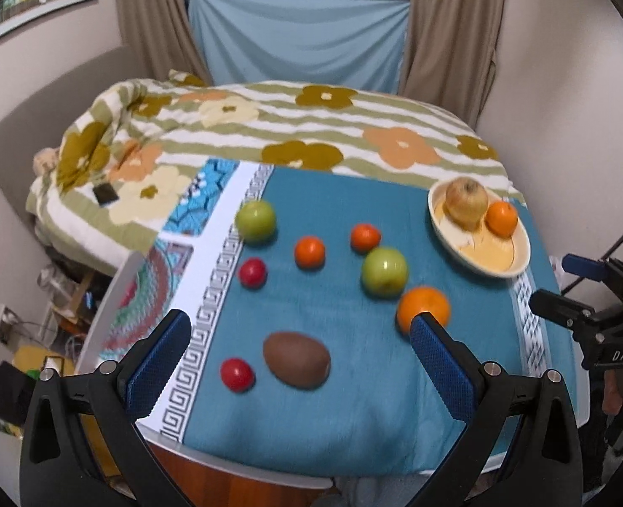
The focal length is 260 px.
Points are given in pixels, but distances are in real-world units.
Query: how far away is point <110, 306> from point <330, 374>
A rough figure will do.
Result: ~25cm.
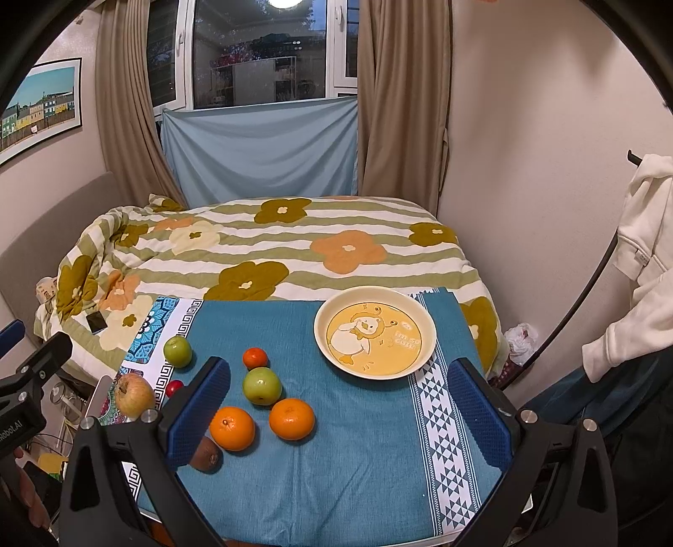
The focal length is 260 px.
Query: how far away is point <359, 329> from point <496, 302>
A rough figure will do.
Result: ~84cm.
